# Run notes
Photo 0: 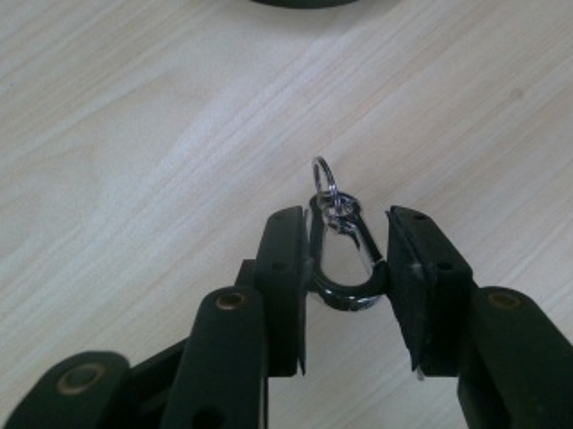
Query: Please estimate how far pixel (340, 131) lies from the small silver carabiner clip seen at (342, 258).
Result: 2.3 inches
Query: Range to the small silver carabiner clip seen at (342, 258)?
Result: 7.0 inches
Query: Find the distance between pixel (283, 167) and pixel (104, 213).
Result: 3.1 inches
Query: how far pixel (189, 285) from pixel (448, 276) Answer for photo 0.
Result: 5.0 inches
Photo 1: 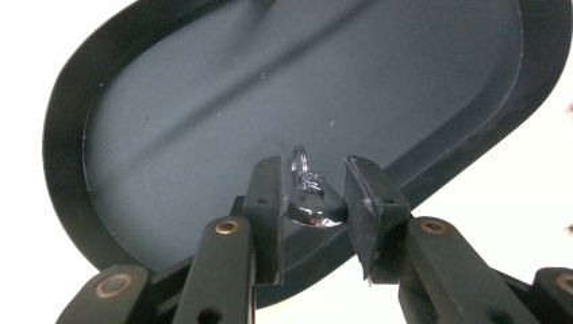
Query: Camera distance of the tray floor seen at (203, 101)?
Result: 6.3 inches
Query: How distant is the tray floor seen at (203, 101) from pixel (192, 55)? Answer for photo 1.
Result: 1.0 inches
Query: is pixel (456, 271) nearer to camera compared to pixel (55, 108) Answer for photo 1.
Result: yes
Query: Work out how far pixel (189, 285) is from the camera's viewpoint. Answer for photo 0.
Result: 6.9 inches
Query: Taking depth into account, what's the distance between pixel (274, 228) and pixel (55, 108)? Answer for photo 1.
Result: 4.5 inches
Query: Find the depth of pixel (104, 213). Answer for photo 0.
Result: 6.7 inches
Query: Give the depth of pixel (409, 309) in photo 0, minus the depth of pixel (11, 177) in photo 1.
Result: -2.3 inches
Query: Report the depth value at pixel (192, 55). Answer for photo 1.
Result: 6.3 inches
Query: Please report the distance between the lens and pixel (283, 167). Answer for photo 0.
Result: 6.9 inches
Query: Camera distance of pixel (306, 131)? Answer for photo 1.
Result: 6.7 inches
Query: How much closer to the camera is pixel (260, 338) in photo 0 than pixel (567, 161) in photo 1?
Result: 5.5 inches
